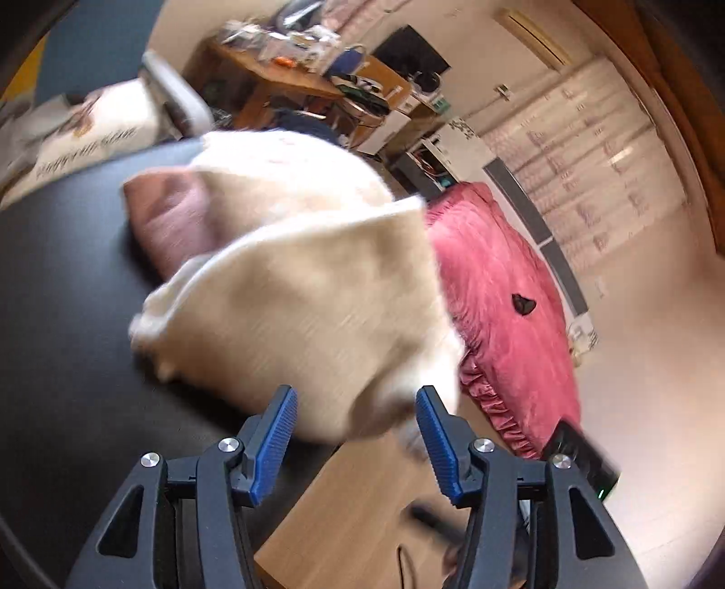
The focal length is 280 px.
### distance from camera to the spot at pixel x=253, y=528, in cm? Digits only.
21.5

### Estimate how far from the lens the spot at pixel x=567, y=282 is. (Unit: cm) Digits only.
235.3

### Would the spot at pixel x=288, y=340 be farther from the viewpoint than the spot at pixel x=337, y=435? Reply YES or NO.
NO

